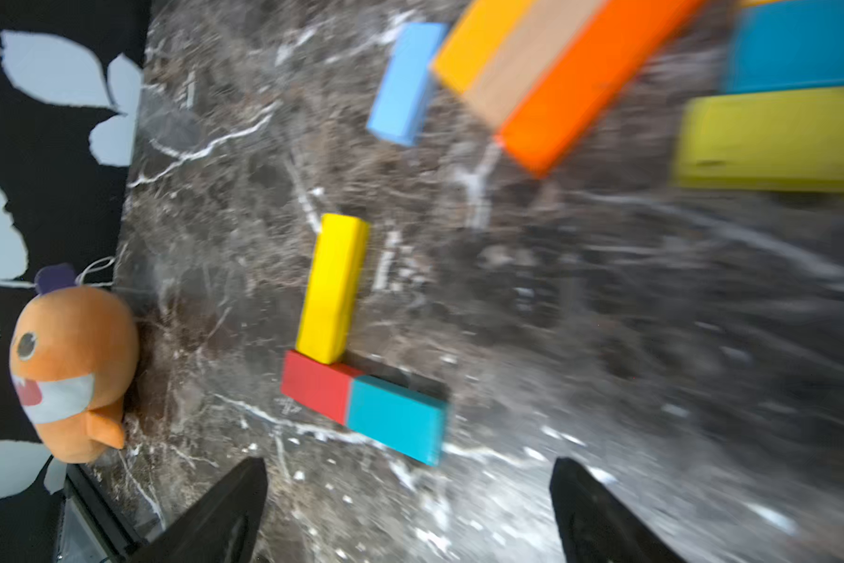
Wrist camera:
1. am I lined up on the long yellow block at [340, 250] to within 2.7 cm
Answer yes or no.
no
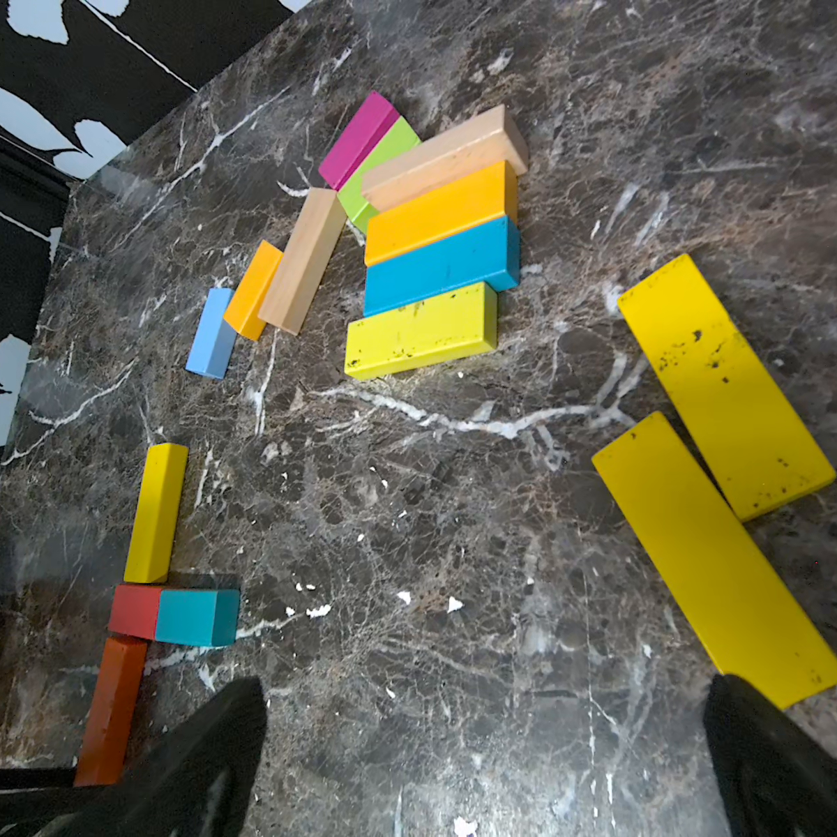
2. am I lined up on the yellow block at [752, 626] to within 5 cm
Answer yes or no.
no
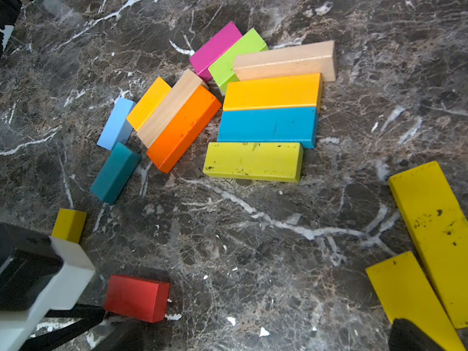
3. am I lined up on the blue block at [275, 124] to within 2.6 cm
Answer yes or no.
no
